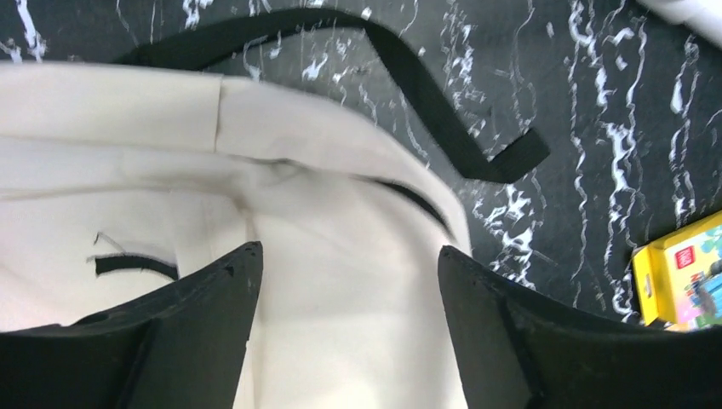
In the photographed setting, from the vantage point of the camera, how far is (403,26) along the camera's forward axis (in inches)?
10.55

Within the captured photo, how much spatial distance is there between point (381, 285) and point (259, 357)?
0.331ft

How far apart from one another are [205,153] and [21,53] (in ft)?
0.471

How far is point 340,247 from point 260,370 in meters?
0.105

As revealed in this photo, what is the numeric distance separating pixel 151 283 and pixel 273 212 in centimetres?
10.0

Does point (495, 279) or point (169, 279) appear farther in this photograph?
point (169, 279)

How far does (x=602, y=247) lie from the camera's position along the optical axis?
341 millimetres

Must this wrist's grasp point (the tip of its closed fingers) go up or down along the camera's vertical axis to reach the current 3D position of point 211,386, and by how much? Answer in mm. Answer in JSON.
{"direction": "down", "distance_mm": 30}

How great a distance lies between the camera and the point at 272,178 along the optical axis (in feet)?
0.822

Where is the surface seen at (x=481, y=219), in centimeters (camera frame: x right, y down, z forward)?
(11.0, 1.0, 31.9)

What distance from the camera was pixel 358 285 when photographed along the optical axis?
26.4 centimetres

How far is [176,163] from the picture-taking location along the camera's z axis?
24.2 cm

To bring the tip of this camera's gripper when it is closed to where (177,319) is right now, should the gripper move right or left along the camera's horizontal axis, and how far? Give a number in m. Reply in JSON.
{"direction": "left", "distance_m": 0.036}

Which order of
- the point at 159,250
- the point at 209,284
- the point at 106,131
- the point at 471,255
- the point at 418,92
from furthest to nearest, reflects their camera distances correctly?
the point at 471,255
the point at 418,92
the point at 159,250
the point at 106,131
the point at 209,284

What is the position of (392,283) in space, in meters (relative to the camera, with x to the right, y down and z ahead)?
(0.028, 0.054, 0.265)

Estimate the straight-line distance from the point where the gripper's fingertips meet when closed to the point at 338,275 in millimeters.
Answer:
117

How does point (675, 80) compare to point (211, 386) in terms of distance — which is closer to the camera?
point (211, 386)

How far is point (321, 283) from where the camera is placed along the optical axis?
0.261 m

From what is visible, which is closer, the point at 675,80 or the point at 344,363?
the point at 344,363

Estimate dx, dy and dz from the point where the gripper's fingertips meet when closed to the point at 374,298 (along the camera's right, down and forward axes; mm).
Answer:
(17, 48, 116)

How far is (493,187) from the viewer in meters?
0.312

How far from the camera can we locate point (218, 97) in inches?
9.17

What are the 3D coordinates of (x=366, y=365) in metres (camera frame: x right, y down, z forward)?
(0.009, 0.116, 0.271)

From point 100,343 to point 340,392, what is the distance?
0.811 ft

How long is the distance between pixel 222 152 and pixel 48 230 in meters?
0.128

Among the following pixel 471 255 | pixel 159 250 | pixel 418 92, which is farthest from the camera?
pixel 471 255

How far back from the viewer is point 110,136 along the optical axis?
23.2 centimetres
